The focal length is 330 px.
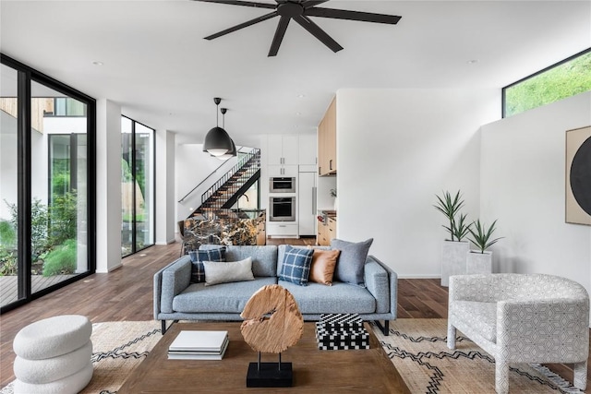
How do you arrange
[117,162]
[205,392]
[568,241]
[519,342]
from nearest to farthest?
[205,392]
[519,342]
[568,241]
[117,162]

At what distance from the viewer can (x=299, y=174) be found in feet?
28.1

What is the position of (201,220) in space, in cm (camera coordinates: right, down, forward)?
(-131, 32, 466)

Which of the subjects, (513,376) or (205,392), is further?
(513,376)

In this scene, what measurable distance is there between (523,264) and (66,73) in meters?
6.01

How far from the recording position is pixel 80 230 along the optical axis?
4996 mm

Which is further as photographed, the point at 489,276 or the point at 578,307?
the point at 489,276

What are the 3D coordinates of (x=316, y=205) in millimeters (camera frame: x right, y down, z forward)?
(534, 214, 8586)

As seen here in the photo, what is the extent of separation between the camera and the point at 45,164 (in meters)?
4.20

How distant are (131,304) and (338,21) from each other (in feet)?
11.8

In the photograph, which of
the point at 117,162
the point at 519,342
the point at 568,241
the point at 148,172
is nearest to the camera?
the point at 519,342

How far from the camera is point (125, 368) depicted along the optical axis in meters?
2.37

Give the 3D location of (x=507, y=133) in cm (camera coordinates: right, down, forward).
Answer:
(272, -82, 428)

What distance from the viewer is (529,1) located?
261 centimetres

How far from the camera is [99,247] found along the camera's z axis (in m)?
5.25

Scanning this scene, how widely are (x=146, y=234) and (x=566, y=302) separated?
7.50m

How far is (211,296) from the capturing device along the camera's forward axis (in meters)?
2.81

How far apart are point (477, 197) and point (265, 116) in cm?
396

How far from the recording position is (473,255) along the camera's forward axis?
162 inches

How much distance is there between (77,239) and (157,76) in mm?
2703

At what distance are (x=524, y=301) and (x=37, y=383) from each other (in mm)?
2997

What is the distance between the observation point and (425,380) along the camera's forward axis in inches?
87.8

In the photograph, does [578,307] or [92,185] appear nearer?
[578,307]
